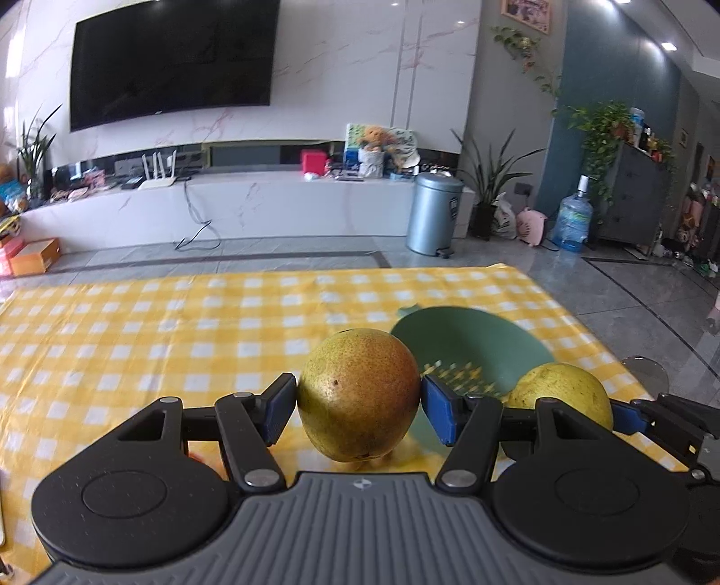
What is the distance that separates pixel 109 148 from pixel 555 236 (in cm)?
310.7

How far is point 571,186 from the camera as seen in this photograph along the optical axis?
226.7cm

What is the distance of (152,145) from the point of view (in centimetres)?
147.1

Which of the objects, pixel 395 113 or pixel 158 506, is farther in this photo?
pixel 395 113

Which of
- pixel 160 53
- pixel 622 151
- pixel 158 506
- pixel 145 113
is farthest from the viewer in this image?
pixel 622 151

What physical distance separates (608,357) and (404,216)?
1508 mm

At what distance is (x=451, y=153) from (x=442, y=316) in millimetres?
1902

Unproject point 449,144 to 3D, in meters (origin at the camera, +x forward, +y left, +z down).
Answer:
(1.924, -0.560, -0.996)

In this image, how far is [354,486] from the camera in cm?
5.9

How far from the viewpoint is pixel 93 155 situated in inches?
53.70

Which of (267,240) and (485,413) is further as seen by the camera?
(267,240)

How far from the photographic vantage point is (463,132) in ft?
6.228

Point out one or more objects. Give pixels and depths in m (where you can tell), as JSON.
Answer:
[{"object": "yellow checked table", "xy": [135, 342], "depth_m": 0.390}, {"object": "grey bin", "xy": [434, 213], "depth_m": 1.612}, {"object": "brownish-green pear", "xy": [358, 398], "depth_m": 0.126}, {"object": "yellow-green pear", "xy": [563, 392]}]

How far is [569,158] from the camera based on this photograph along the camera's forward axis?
6.961ft

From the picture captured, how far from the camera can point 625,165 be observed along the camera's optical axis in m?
1.918

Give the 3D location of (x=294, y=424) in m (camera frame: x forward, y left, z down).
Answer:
(0.327, 0.070, 0.128)

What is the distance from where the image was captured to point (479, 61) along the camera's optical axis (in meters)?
1.657

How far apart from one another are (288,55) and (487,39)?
4.192ft
